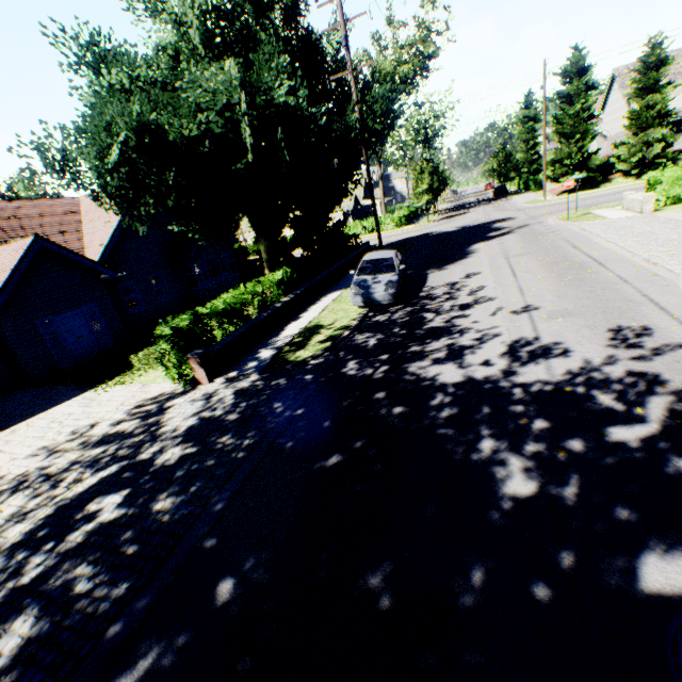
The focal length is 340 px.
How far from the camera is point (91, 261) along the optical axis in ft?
49.2

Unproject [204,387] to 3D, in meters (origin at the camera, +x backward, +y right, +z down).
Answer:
(-9.56, -3.84, 1.30)

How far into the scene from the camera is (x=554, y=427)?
205 inches

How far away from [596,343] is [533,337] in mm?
1210

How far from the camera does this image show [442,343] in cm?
878

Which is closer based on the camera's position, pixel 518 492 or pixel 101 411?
pixel 518 492

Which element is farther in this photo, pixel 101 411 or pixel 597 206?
pixel 597 206

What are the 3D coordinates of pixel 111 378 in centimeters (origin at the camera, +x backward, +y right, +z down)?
(-1207, -813, 134)

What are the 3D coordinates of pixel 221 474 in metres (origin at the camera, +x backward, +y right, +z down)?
(-5.85, -2.06, 2.29)

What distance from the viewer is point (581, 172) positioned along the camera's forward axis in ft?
108

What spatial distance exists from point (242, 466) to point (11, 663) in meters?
3.19

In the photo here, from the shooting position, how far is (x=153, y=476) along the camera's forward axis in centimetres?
614

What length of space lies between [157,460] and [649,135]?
43.9m

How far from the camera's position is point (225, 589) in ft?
13.0

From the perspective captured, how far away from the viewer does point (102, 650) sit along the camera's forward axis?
3.61 metres

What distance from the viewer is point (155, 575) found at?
429 centimetres

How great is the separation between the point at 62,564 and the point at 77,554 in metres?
0.18

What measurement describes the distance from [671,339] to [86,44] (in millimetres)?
21011

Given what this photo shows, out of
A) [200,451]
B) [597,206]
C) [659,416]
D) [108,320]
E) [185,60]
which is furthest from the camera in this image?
[597,206]

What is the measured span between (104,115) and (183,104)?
8.36ft

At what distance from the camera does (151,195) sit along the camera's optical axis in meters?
13.6

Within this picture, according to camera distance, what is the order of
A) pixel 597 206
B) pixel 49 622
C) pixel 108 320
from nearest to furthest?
pixel 49 622, pixel 108 320, pixel 597 206

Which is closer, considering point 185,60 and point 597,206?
point 185,60
